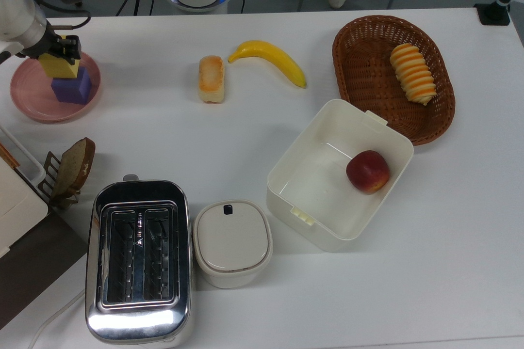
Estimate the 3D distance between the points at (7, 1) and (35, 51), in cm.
16.0
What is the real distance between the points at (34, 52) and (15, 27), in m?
0.10
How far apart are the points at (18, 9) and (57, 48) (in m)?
0.18
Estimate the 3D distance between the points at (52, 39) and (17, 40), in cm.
9.5
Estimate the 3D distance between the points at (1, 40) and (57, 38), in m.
0.13
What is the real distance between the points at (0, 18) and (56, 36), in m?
0.18
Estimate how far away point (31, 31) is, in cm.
67.3
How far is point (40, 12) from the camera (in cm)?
68.9
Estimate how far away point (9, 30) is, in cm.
64.4
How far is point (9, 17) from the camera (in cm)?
60.9
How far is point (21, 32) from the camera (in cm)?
65.7
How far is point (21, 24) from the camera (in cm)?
64.8
